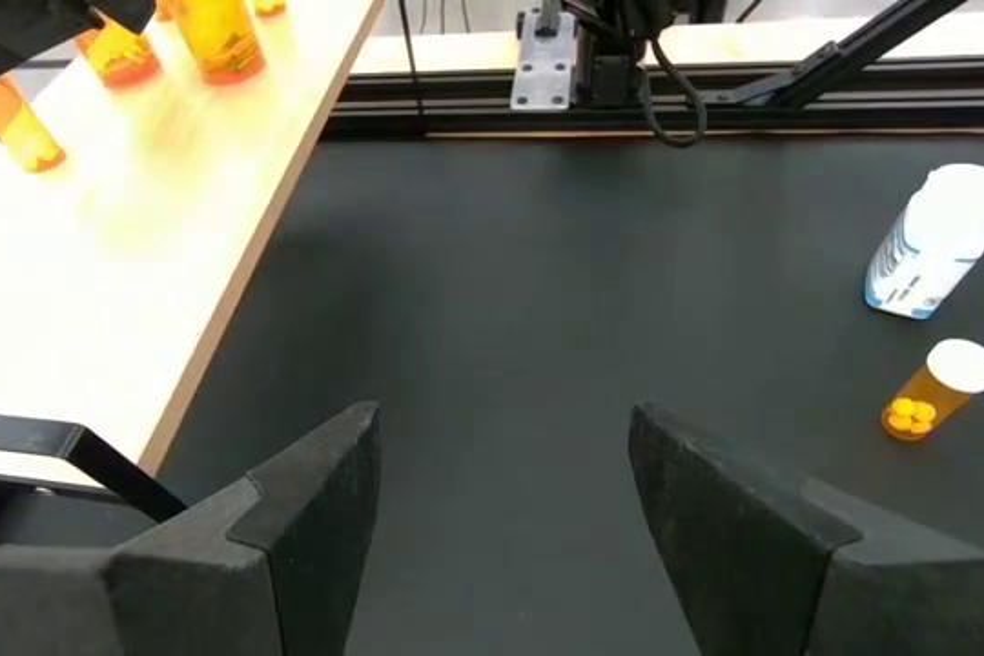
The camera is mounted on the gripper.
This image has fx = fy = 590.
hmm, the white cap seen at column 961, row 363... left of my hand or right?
right
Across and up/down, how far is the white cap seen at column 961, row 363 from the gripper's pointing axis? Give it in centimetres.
23.2 to the right / 5.2 down
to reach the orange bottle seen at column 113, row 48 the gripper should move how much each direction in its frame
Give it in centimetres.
20.7 to the left / 9.6 up / 28.0 forward
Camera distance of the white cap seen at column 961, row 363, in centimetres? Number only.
27.6
